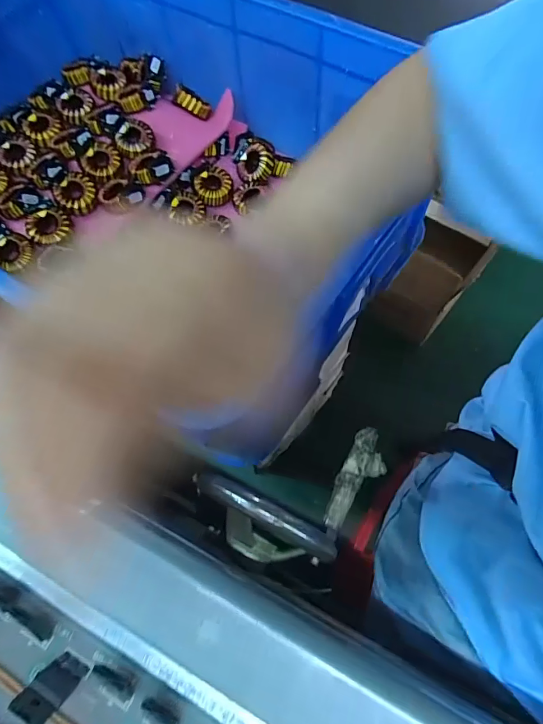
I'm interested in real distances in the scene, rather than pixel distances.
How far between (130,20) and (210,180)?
267 millimetres

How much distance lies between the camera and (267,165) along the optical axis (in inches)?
21.36

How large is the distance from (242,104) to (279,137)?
0.069 metres

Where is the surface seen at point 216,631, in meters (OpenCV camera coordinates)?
(-0.024, 0.117, 0.185)

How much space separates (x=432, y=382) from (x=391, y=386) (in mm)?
98

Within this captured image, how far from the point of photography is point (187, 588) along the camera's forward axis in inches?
7.60

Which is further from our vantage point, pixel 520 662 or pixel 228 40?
pixel 228 40

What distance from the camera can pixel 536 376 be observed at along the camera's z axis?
0.274 m

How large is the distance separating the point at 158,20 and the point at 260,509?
2.119ft

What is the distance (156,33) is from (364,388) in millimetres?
799

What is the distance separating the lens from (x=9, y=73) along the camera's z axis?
0.645m

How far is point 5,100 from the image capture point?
2.195ft

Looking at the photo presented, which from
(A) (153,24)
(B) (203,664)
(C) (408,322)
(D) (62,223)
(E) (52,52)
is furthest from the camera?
(C) (408,322)

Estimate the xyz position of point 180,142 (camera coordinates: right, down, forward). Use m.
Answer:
(-0.121, -0.293, 0.568)

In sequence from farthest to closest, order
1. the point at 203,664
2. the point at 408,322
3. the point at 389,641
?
the point at 408,322
the point at 389,641
the point at 203,664

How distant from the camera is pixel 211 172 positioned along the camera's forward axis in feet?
1.822

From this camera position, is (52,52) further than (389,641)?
Yes

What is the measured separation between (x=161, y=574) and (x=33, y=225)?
471 mm

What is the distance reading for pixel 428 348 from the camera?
1.024 metres

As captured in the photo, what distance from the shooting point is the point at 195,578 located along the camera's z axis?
0.638 ft

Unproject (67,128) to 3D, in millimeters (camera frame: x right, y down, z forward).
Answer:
(-283, -324, 588)

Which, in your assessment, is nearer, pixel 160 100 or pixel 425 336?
pixel 160 100

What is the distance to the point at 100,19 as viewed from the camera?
0.619 meters
